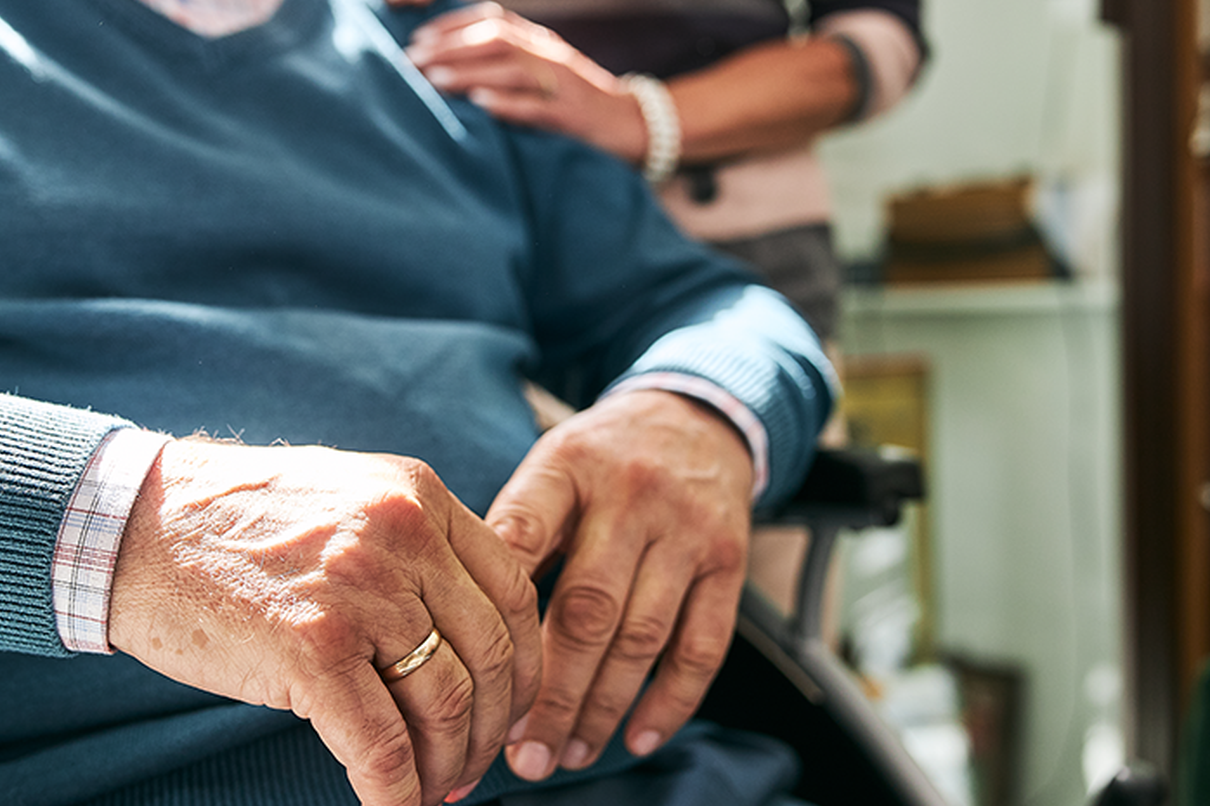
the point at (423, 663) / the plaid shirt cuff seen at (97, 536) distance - 11 cm
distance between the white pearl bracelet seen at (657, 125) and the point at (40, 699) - 51 cm
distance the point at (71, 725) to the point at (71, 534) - 13 cm
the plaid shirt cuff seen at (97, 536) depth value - 43 cm
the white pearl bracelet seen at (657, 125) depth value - 85 cm
